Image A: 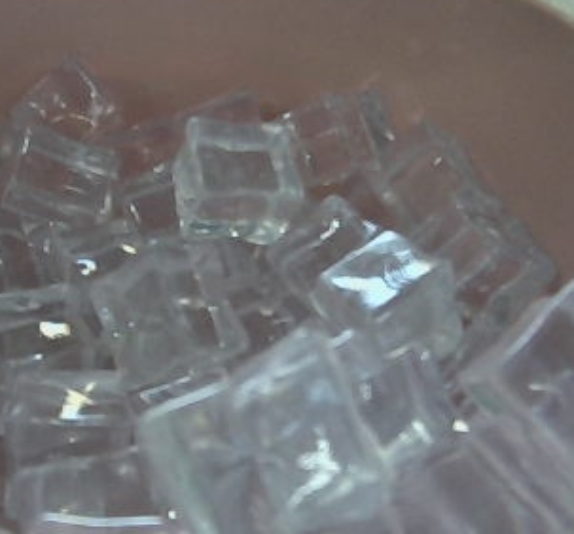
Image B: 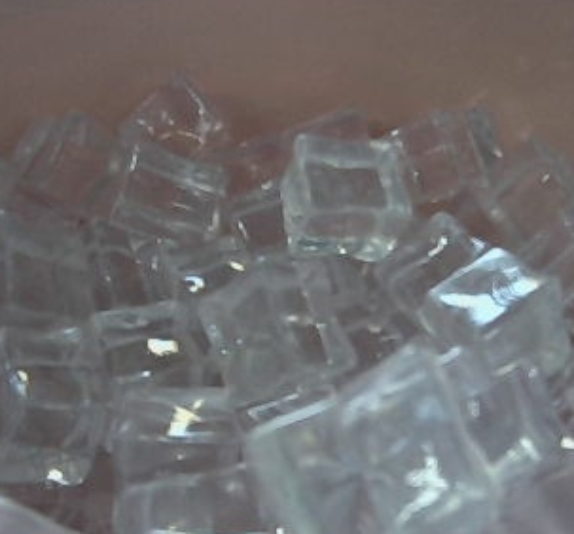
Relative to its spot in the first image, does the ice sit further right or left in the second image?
right
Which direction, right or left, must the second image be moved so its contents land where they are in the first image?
left
